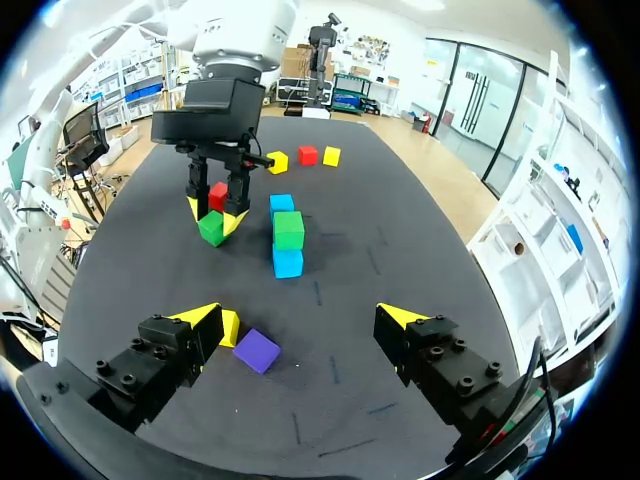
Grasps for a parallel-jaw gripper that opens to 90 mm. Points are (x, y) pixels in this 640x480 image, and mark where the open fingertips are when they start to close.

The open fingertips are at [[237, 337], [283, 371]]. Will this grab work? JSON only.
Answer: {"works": false, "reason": "blocked"}

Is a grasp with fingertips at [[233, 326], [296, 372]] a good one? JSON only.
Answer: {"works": false, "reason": "blocked"}

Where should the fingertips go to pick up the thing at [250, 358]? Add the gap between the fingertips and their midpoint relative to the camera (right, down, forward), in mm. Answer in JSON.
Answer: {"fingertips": [[240, 383], [274, 326]], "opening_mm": 69, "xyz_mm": [-45, 114, 171]}

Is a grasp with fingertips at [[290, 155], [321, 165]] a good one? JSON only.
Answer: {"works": true}

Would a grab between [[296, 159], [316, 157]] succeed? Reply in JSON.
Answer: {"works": true}

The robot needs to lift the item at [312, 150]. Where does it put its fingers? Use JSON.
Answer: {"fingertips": [[294, 159], [319, 158]]}

